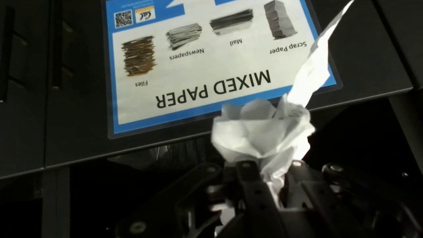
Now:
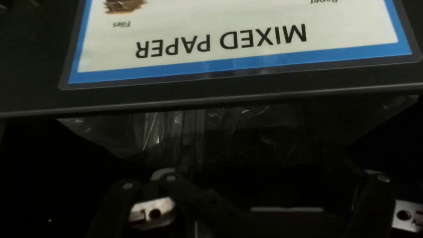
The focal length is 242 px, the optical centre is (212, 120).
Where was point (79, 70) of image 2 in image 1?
[119, 123]
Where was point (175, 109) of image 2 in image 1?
[190, 139]
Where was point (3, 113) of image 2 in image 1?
[72, 161]
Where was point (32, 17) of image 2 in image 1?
[71, 86]
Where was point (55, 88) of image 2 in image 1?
[106, 138]
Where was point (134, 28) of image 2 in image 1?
[151, 86]
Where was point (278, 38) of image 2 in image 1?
[252, 82]
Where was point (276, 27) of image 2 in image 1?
[249, 74]
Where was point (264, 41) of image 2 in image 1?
[243, 85]
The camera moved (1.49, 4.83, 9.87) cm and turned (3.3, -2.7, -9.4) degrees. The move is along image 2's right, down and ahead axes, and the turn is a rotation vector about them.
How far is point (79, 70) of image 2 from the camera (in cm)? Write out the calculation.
Match in image 1: (119, 123)
Lens distortion: small
Without the rotation = (119, 123) rotated by (-3.3, 2.7, 9.4) degrees = (131, 123)
Parallax in y = 123 - 70 = 53 px
Pixels from centre = 123 - 120 = 3 px
Depth = (focal length · move down - pixels from centre · move ahead) / parallax = (242 · 4.83 - 3 · 9.87) / 53 = (1168.86 - 29.61) / 53 = 1139.25 / 53 = 21.5 cm
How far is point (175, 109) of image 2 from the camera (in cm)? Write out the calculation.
Match in image 1: (190, 139)
Lens distortion: small
Without the rotation = (190, 139) rotated by (-3.3, 2.7, 9.4) degrees = (197, 150)
Parallax in y = 150 - 109 = 41 px
Pixels from centre = 150 - 120 = 30 px
Depth = (focal length · move down - pixels from centre · move ahead) / parallax = (242 · 4.83 - 30 · 9.87) / 41 = (1168.86 - 296.1) / 41 = 872.76 / 41 = 21.3 cm
